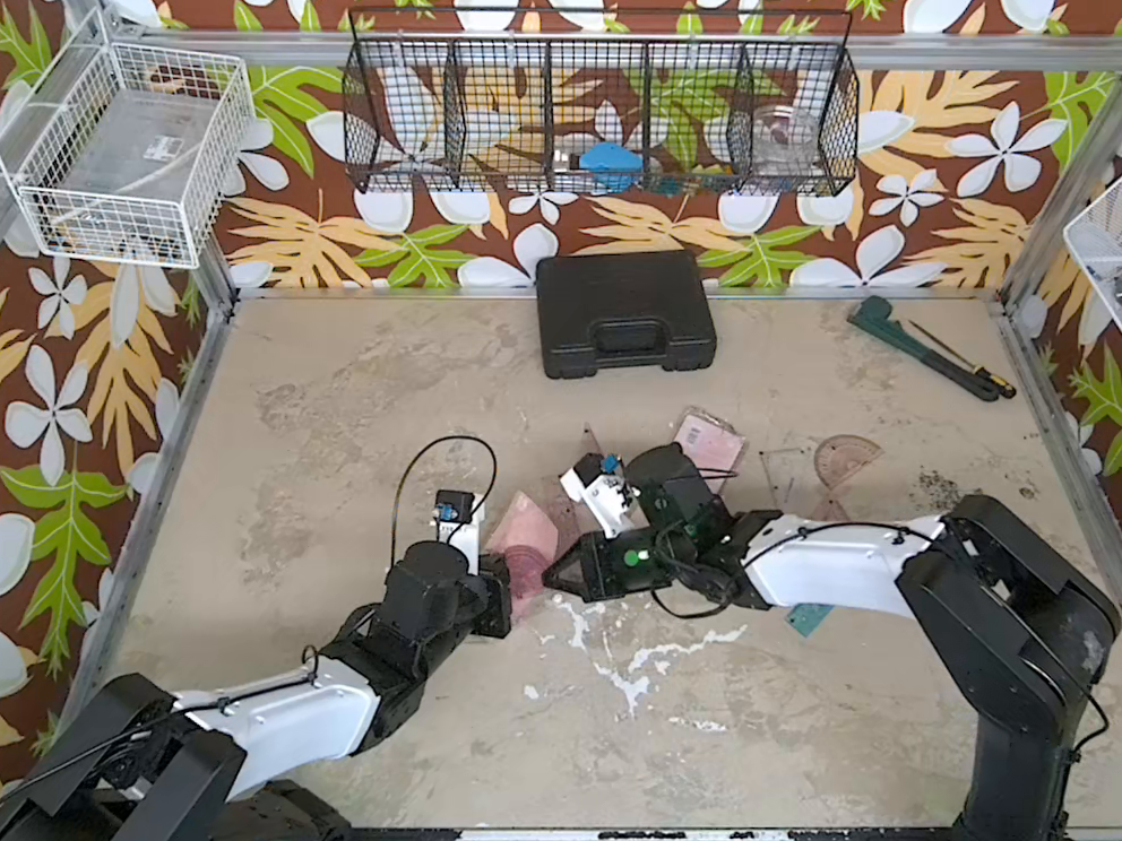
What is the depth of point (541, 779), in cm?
82.1
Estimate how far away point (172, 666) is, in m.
0.889
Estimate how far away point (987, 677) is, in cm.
49.9
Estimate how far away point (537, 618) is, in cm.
90.8
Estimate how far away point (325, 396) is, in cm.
111.2
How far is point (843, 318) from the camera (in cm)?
120.6
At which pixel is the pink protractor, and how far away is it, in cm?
(837, 457), 105.3 cm
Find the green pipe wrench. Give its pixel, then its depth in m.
(872, 313), 1.195 m
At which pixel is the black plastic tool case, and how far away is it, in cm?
(595, 309), 117.1 cm
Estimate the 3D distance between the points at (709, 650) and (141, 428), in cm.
75.9
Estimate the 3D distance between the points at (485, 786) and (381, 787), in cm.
10.2
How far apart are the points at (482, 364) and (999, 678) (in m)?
0.787
